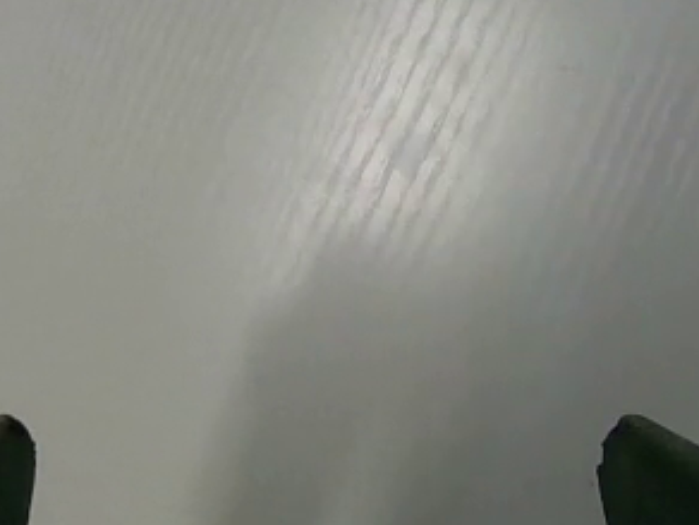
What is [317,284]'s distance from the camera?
0.766ft

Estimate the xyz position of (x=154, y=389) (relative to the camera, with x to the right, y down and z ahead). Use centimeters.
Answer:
(-5.0, 3.3, 24.1)

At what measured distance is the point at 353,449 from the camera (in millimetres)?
235

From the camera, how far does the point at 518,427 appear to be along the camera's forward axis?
229 mm

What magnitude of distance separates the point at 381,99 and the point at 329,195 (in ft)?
0.086

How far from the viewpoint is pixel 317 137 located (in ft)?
0.759

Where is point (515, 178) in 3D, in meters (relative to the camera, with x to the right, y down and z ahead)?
(0.039, -0.020, 0.225)

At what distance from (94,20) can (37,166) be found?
0.040 m

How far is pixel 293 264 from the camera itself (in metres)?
0.234

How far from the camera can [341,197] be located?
232 mm

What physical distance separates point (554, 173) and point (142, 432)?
0.402 ft

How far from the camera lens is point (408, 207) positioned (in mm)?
229

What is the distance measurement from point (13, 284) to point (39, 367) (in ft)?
0.076

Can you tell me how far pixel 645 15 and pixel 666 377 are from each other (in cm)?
8.4

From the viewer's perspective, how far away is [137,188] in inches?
9.39

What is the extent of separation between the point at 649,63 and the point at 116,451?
16.3 centimetres

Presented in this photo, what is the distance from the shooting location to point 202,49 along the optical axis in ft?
0.768

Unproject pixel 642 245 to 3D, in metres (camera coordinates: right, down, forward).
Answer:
(0.069, -0.004, 0.222)
